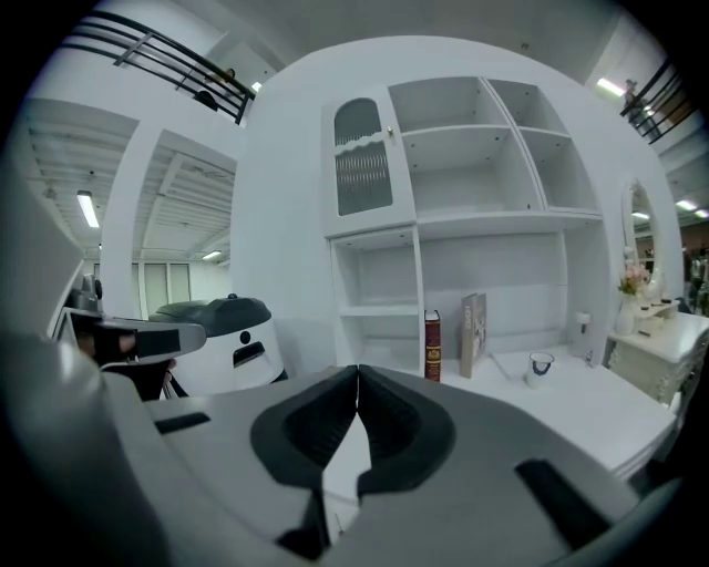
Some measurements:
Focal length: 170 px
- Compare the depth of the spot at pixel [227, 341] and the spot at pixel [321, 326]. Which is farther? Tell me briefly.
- The spot at pixel [321, 326] is the more distant one.
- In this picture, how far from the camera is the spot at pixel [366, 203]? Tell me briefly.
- I'd estimate 0.49 m.
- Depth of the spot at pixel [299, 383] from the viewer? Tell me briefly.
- Estimated at 0.08 m.
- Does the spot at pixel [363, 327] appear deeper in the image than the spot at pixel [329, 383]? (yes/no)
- Yes
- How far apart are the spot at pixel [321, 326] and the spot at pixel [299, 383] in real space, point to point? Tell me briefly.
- 0.86 m or so.
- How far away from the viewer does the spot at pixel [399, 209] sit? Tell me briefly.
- 0.46 m, roughly.
